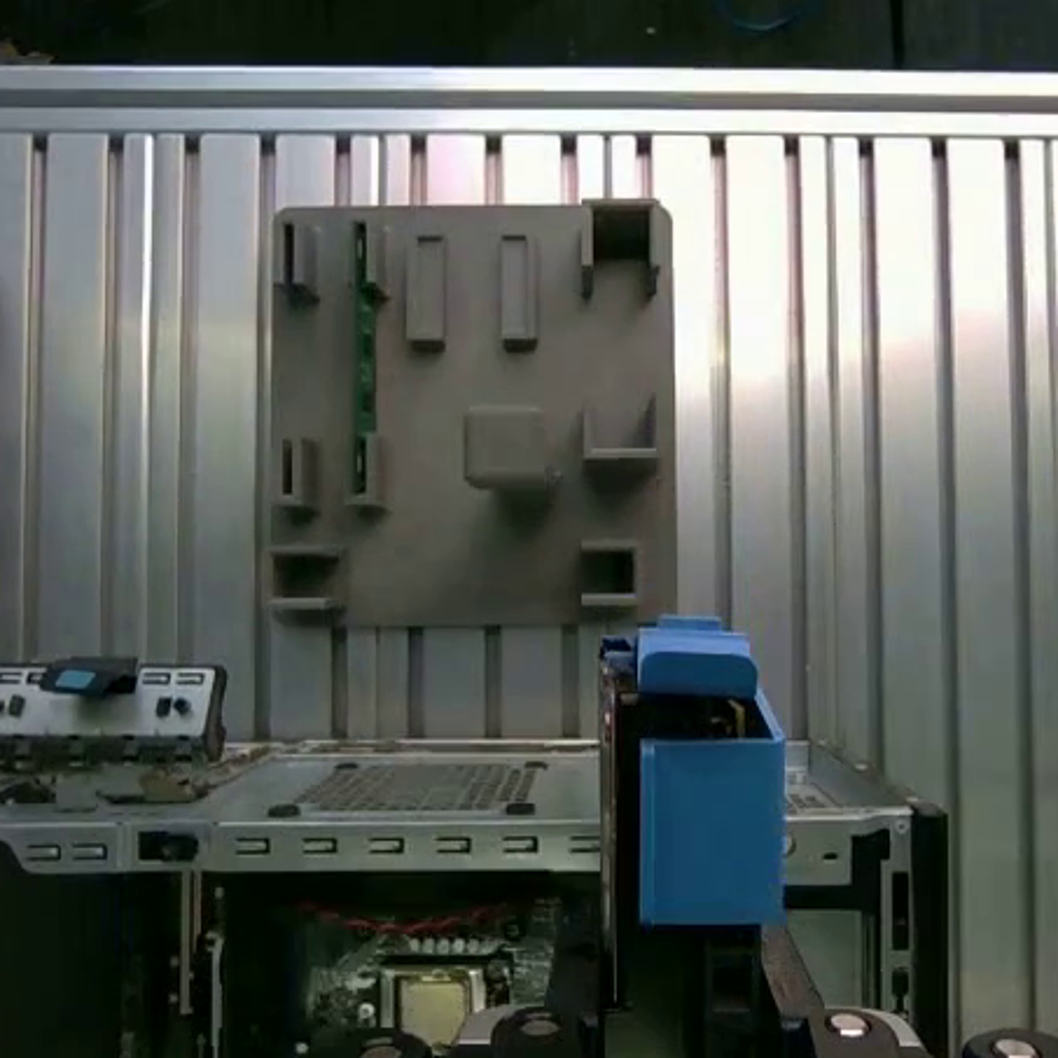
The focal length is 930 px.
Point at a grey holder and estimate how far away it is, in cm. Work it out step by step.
Position in the image: (475, 360)
Opposite edges: (471, 209), (471, 624)
Apparent size = 624 - 209 = 415 px
Physical size ≈ 21.3 cm
Depth = focal length × physical size / apparent size = 930 × 21.3 / 415 = 47.7 cm
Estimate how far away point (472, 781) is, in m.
0.37
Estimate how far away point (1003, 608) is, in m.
0.48
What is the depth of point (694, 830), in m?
0.12
